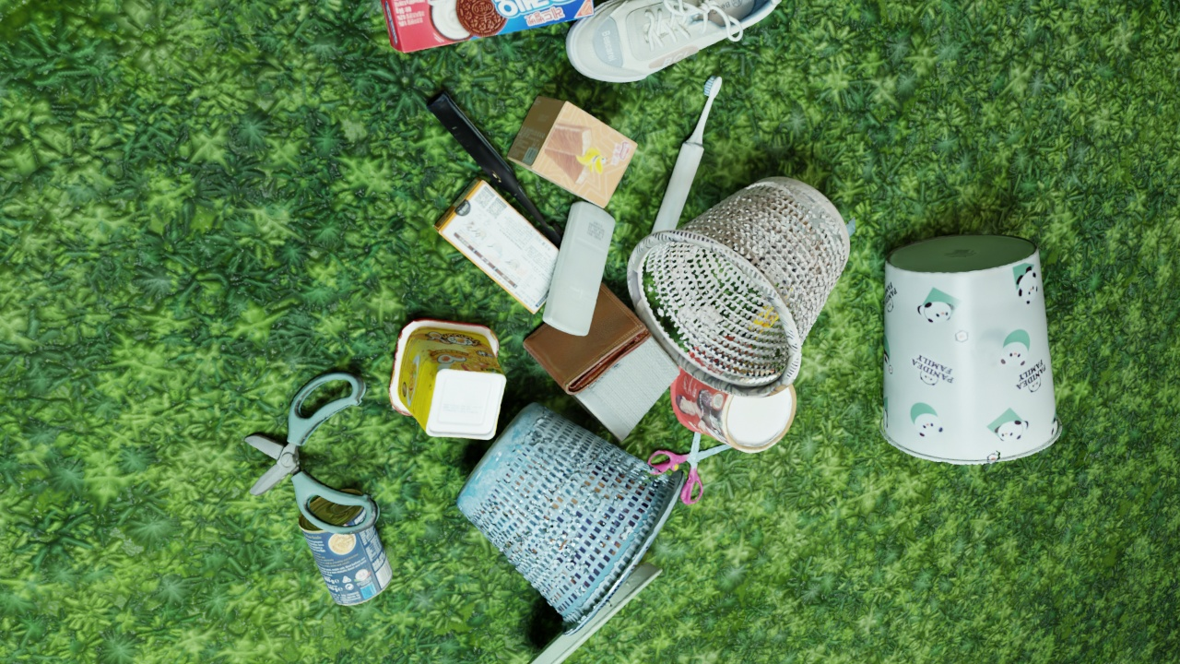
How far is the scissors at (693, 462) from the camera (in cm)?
115.2
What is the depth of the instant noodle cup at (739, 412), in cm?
107.9
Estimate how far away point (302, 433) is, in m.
0.905
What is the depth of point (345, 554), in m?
0.929
